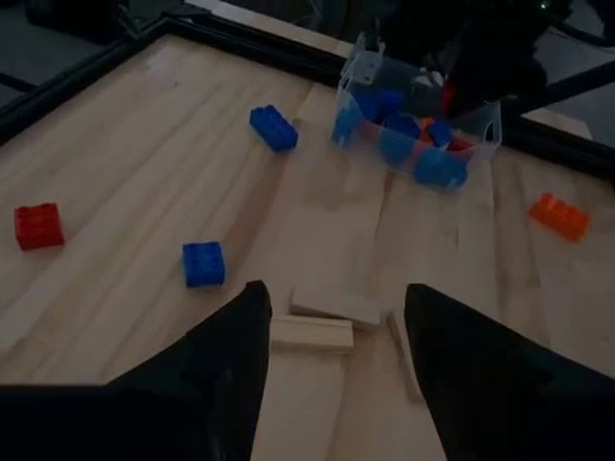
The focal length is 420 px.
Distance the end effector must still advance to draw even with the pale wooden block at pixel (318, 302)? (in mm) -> Roughly 211 millimetres ahead of the tips.
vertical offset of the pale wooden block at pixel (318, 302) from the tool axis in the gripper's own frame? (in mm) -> Move the gripper 118 millimetres down.
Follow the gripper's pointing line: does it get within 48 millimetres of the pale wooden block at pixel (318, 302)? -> no
